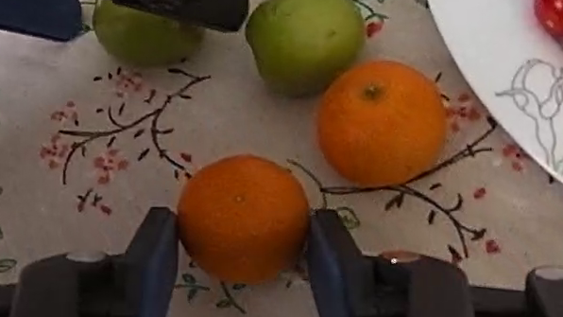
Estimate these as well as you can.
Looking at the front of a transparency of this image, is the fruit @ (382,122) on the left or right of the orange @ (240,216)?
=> Right
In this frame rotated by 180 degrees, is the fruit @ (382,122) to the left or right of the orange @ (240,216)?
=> Left
